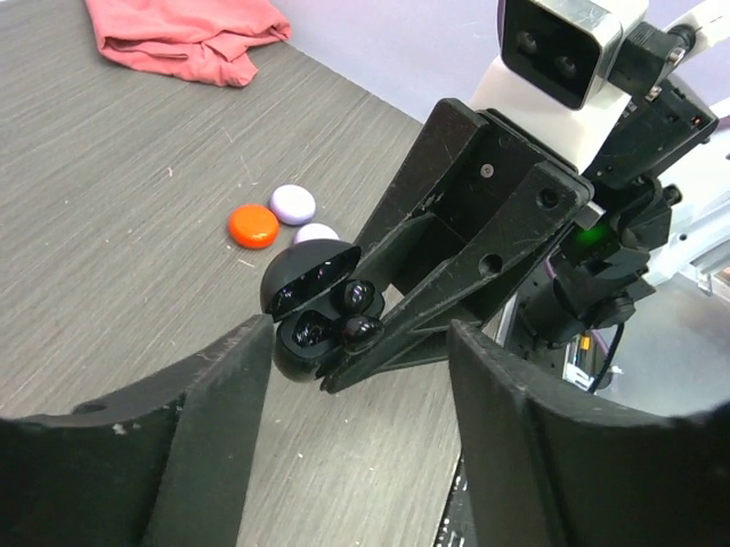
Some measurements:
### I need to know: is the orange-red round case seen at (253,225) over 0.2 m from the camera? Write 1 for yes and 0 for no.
1

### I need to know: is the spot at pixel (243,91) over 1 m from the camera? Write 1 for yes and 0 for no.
0

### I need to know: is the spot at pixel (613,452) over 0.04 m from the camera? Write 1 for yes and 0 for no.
1

